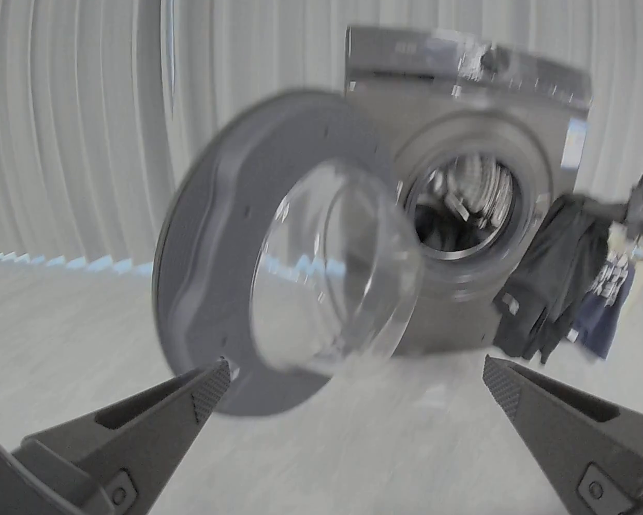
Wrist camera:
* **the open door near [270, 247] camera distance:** 25.7 centimetres
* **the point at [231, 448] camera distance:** 55.9 centimetres
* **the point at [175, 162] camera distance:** 102.0 centimetres
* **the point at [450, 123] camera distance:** 45.4 centimetres
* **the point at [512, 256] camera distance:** 59.0 centimetres
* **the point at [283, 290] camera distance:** 27.1 centimetres
